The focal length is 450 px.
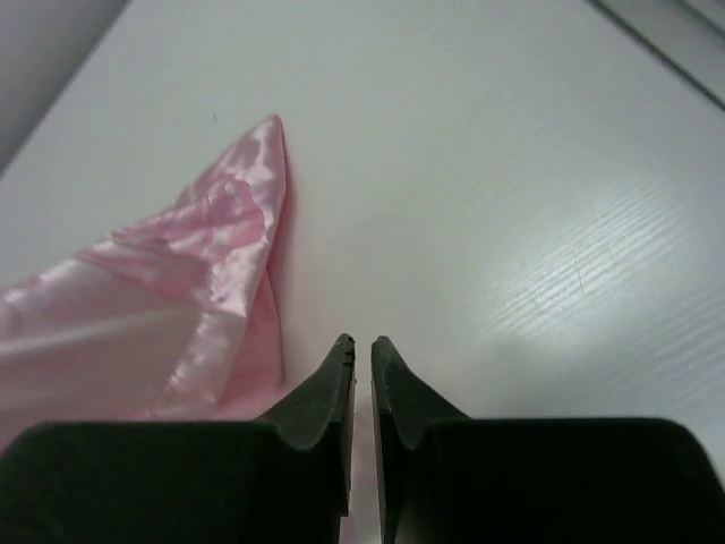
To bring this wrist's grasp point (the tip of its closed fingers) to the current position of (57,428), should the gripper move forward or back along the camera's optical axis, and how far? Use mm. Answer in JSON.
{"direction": "back", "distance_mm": 114}

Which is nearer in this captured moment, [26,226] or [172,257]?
[172,257]

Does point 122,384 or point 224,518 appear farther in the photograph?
point 122,384

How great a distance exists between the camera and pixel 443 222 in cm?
31.5

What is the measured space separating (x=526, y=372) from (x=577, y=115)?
0.554ft

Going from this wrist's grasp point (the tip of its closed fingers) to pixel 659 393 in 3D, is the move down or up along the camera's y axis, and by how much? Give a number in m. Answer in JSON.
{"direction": "down", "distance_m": 0.044}

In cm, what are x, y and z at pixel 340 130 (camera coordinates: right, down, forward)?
(-2.2, -11.6, 35.9)

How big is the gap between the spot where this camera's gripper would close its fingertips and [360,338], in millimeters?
185

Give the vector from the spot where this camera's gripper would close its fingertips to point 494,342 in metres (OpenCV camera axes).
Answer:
(0.085, 0.021, 0.143)

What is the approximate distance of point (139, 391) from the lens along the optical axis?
0.342 m

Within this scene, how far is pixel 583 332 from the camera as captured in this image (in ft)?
0.887

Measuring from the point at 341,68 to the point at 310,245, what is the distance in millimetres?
149

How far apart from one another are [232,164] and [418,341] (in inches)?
8.94

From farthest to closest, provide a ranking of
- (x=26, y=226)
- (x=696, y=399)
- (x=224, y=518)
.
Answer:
(x=26, y=226) > (x=696, y=399) > (x=224, y=518)

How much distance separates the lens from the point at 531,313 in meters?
0.284

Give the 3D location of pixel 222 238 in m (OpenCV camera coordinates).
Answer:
(-0.122, -0.031, 0.373)

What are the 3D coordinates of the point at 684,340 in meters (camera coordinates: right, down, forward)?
(0.179, 0.037, 0.249)

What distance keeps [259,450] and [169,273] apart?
1.172 feet

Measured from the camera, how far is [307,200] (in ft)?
1.198

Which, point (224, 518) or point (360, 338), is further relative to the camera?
point (360, 338)

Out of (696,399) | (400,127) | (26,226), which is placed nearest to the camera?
(696,399)

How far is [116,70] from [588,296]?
535 millimetres

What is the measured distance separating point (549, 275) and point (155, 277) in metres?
0.300

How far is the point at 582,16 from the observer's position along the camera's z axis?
11.46 inches

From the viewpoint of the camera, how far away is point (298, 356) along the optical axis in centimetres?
35.2

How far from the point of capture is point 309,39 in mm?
384

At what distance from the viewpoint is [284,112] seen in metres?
0.385
